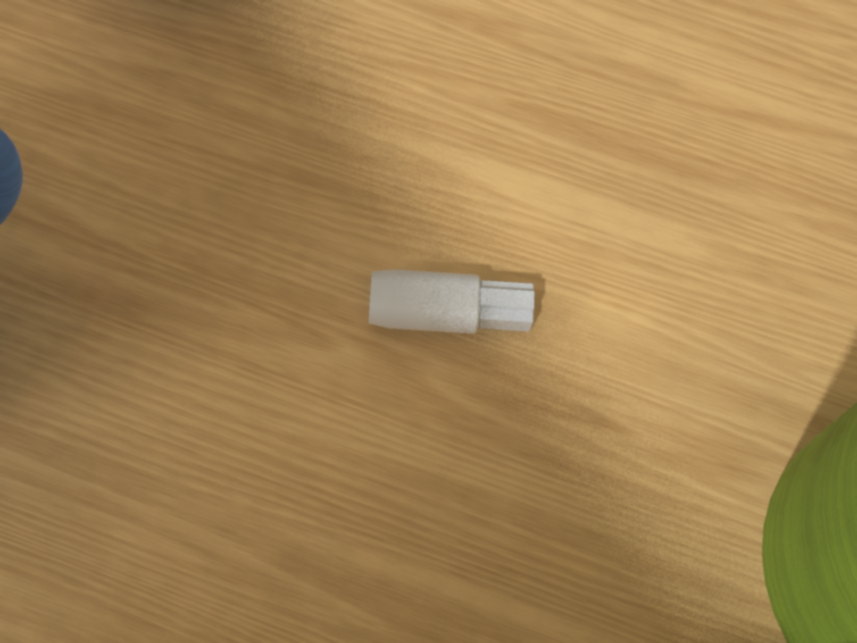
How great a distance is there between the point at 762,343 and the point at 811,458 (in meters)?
0.050

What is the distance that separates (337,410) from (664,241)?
10.9cm

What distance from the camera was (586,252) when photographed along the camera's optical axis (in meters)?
0.343

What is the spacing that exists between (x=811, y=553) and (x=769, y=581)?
1.20 inches

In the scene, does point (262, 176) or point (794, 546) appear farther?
point (262, 176)

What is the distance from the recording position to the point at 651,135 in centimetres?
36.0

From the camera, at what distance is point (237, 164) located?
34.7 cm

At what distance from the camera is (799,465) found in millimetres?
303

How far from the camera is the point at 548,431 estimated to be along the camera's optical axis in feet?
1.052

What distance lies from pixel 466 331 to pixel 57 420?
11.2 centimetres

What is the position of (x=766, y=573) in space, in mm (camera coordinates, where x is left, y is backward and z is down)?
(-88, -307, 66)

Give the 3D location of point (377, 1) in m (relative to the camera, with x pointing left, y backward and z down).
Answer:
(0.016, -0.374, -0.101)

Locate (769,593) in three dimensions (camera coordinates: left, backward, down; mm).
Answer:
(-88, -306, 71)

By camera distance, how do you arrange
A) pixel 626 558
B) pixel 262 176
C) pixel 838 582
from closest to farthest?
pixel 838 582 → pixel 626 558 → pixel 262 176

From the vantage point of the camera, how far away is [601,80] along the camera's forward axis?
1.205ft

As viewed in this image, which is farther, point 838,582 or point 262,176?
point 262,176

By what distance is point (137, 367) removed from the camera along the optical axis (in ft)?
1.052

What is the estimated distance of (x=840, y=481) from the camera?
0.263 metres

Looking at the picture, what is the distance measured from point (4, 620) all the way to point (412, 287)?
134mm

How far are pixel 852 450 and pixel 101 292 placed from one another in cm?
20.0

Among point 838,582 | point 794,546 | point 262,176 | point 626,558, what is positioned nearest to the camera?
point 838,582

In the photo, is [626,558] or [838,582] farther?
[626,558]

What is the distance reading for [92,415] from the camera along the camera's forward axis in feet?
1.032
